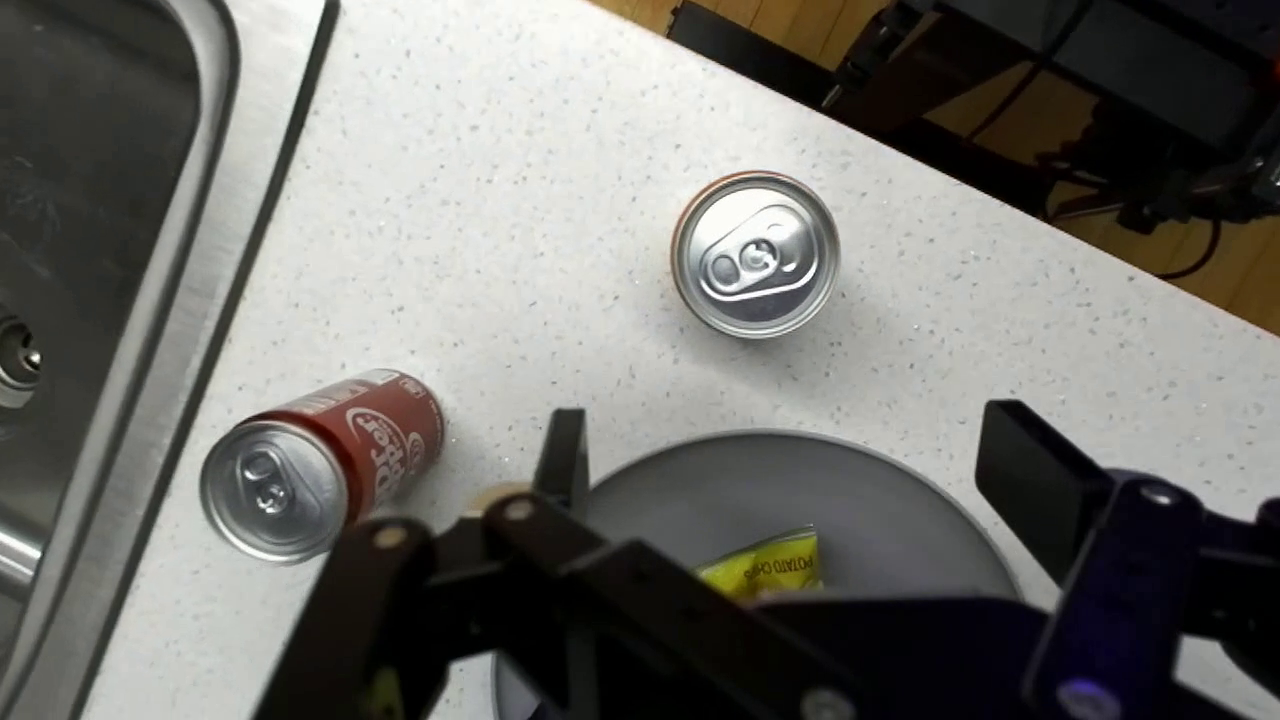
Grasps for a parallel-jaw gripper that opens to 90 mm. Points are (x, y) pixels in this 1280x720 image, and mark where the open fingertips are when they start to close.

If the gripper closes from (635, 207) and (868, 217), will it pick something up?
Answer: Yes

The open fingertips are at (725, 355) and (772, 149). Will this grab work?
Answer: Yes

